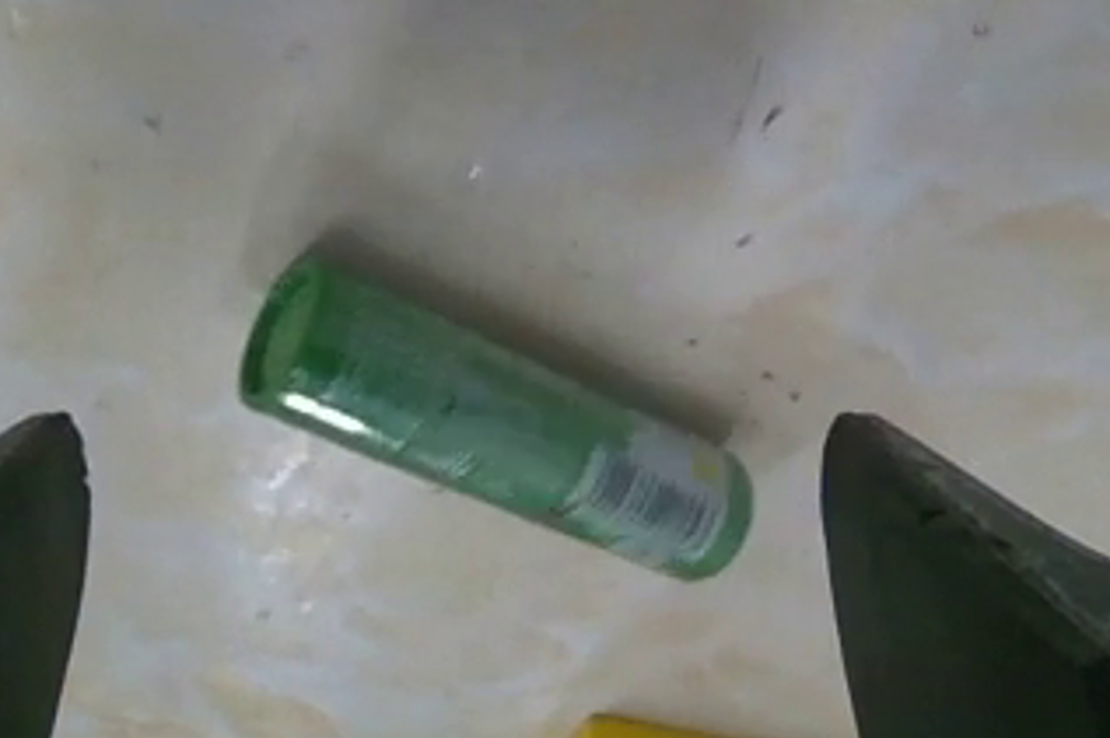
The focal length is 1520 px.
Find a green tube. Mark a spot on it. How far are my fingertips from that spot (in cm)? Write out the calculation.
Where the fingertips would meet: pixel (454, 433), depth ≈ 14.9 cm
Green tube: pixel (376, 372), depth ≈ 17.5 cm
Forward = object depth - fingertip depth = 17.5 - 14.9 = 2.6 cm
Right of the fingertips ≈ -1.0 cm
Down from the fingertips ≈ -0.3 cm
Total distance = √(forward² + right² + down²) = √(2.6² + (-1.0)² + (-0.3)²) = 2.8 cm
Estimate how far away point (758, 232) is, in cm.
18.3
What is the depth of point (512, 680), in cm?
24.5
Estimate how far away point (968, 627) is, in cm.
10.4
